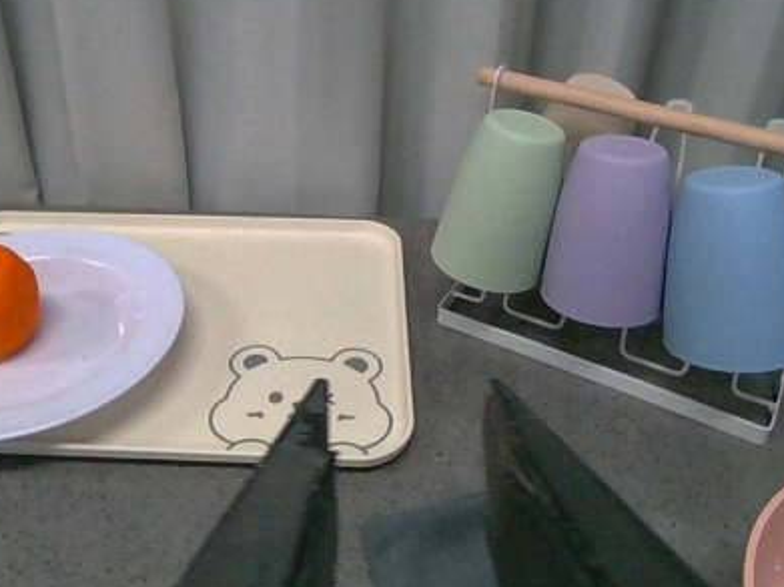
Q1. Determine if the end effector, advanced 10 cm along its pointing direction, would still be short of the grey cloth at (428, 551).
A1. Yes.

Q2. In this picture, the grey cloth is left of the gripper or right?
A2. Right.

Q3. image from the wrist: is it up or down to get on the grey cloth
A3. Down.

